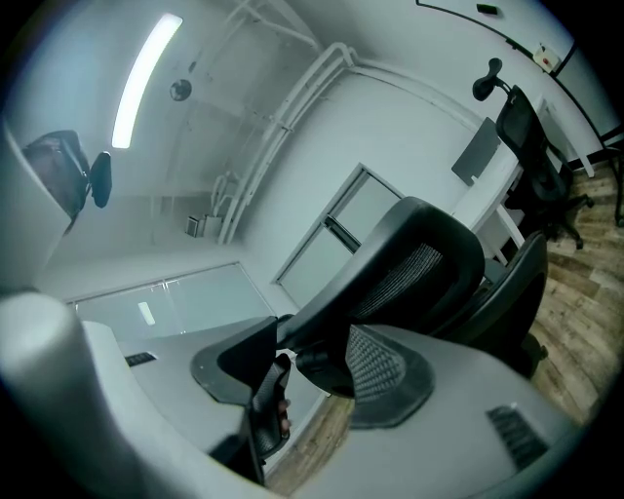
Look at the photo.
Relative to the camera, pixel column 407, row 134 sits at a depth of 1.1 m.
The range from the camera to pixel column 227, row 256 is 2.2 m.
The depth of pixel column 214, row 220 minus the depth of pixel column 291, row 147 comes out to 0.3 m.
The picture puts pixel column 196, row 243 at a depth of 2.0 m.
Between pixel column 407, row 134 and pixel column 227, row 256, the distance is 2.9 m.
